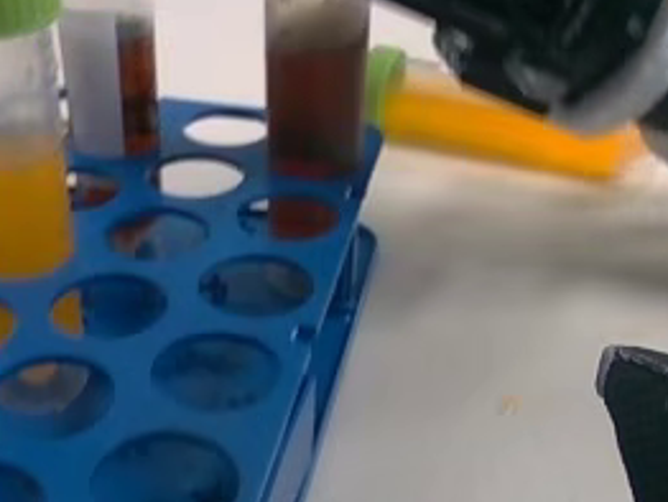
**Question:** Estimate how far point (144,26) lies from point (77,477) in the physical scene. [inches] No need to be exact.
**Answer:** 6 in

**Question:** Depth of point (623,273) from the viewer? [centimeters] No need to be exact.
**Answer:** 33 cm

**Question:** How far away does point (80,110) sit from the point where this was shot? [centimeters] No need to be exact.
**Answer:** 29 cm

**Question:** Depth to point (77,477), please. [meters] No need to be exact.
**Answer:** 0.18 m

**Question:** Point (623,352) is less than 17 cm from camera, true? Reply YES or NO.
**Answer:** YES

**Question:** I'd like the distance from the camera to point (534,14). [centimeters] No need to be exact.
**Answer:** 26 cm

